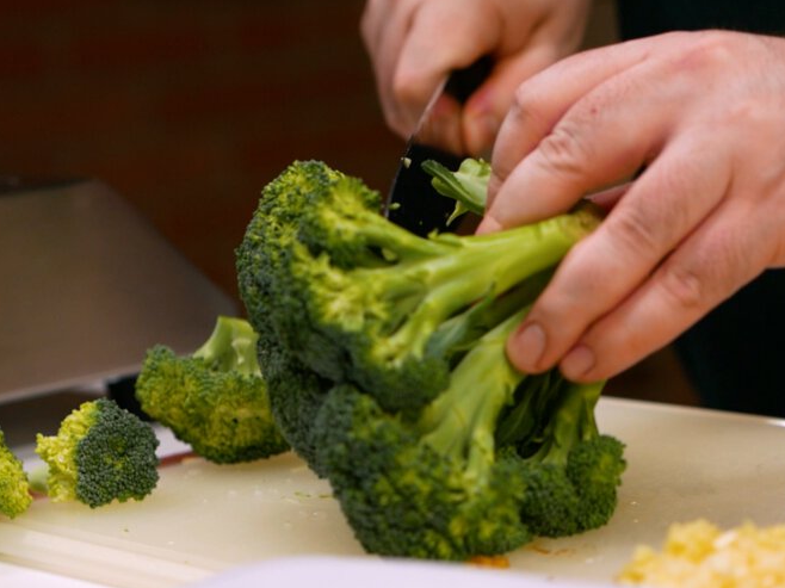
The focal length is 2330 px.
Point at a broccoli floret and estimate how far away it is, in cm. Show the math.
Pixel: (420, 370)
Edges: (270, 187), (552, 534)
Apparent span = sqrt((552 - 270)^2 + (534 - 187)^2) = 447 px
Real span ≈ 15.4 cm
Distance = focal length * real span / apparent span = 2330 * 15.4 / 447 = 80.3 cm
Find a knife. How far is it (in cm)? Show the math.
Pixel: (409, 171)
Edges: (407, 228), (483, 56)
Apparent span = sqrt((483 - 407)^2 + (228 - 56)^2) = 188 px
Real span ≈ 7.5 cm
Distance = focal length * real span / apparent span = 2330 * 7.5 / 188 = 93.0 cm
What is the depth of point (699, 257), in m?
0.79
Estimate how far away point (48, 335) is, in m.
1.05
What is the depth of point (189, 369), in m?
0.94
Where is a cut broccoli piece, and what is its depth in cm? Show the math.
Pixel: (214, 396)
Edges: (156, 346), (276, 453)
Apparent span = sqrt((276 - 156)^2 + (453 - 346)^2) = 161 px
Real span ≈ 6.4 cm
Distance = focal length * real span / apparent span = 2330 * 6.4 / 161 = 92.6 cm
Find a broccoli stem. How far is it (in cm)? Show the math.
Pixel: (477, 272)
Edges: (382, 346), (594, 217)
Apparent span = sqrt((594 - 382)^2 + (346 - 217)^2) = 248 px
Real span ≈ 8.7 cm
Distance = focal length * real span / apparent span = 2330 * 8.7 / 248 = 81.7 cm
